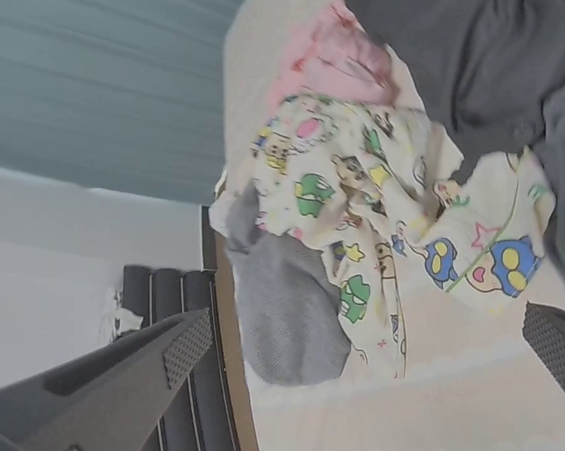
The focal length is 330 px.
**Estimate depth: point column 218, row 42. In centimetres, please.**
139.3

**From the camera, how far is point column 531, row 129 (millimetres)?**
147

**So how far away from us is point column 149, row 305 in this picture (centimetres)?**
188.8

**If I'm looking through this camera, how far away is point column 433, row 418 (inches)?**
10.0

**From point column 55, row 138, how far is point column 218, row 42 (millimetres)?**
1059

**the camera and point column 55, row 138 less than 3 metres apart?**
Yep.

